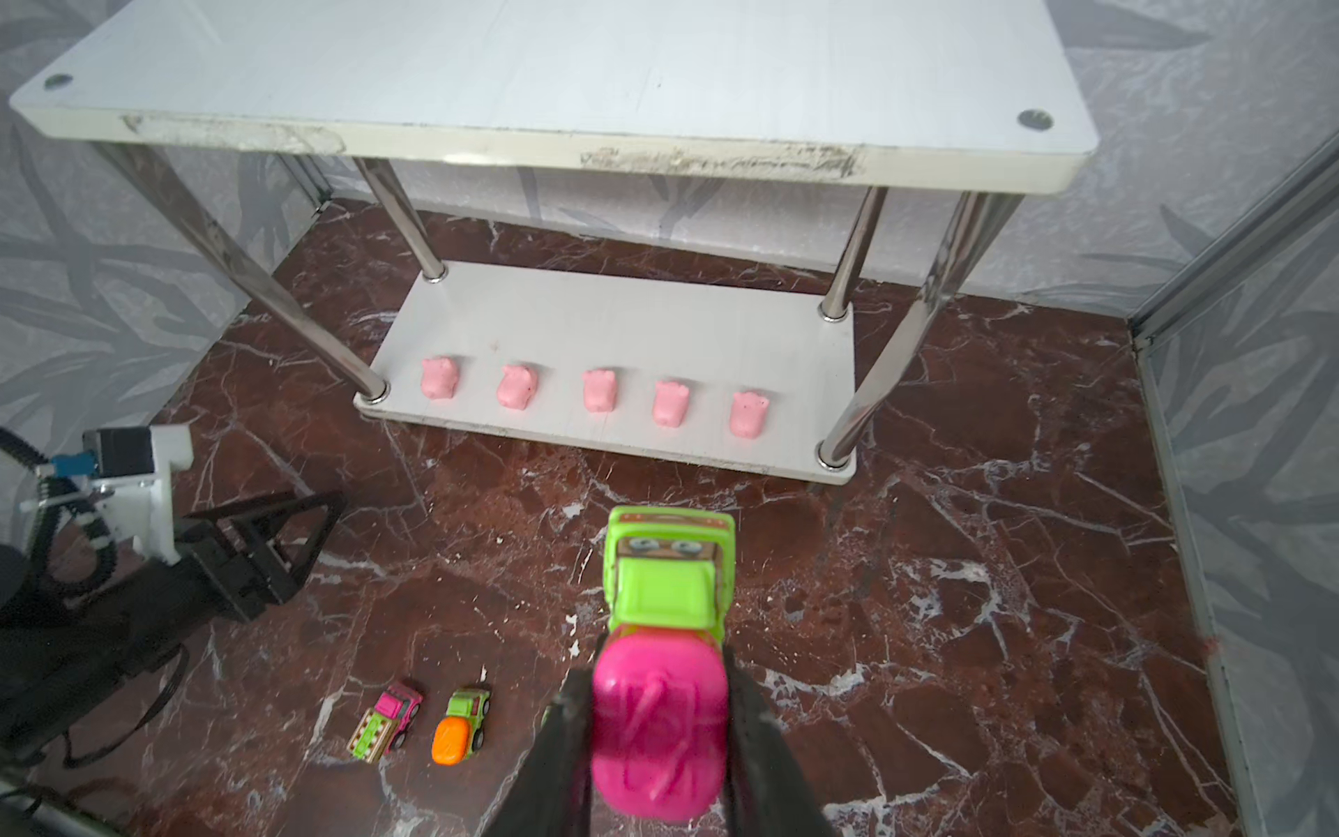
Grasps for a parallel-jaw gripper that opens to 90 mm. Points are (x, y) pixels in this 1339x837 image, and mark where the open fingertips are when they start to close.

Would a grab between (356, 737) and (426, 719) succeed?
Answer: Yes

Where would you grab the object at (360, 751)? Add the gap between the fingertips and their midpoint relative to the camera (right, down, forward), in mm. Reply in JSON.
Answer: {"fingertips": [[384, 781], [398, 668]], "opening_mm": 78, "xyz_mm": [-222, 240, 404]}

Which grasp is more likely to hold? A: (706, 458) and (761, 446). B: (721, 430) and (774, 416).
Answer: B

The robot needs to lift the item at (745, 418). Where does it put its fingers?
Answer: [[720, 416], [774, 429]]

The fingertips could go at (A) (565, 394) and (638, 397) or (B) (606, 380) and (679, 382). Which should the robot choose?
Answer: A

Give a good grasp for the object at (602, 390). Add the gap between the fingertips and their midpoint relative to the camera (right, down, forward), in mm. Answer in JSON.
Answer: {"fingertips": [[576, 398], [627, 398]], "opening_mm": 50, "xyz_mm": [-49, -21, 463]}

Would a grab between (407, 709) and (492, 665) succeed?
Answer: No

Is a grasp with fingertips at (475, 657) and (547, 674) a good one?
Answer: No

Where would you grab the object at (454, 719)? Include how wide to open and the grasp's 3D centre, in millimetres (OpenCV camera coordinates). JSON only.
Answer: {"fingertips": [[430, 718], [505, 734]], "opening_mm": 68, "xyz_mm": [-154, 240, 398]}

